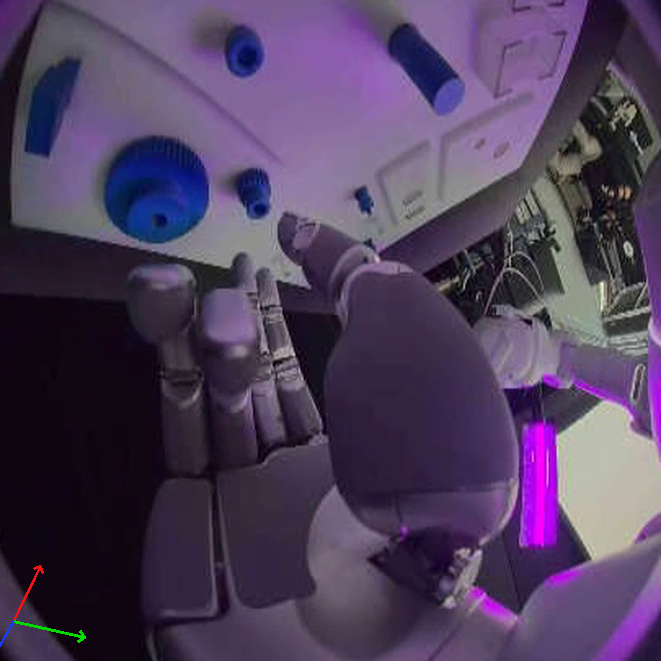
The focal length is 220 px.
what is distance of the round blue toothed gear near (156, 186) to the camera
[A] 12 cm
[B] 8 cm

B

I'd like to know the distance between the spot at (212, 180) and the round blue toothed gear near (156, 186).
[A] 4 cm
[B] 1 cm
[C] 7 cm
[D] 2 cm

A

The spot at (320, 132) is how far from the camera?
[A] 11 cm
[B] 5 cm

A

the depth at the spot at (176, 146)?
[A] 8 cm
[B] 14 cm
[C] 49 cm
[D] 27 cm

A

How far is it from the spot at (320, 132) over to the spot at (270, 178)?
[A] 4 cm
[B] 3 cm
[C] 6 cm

A

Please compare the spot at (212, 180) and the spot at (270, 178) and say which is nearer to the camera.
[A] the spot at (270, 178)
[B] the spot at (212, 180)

B

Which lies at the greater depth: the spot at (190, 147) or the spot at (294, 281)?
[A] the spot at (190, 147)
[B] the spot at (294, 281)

B

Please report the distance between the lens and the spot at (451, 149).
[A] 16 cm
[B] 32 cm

A

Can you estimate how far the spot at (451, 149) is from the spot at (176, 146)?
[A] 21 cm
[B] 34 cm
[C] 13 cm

A

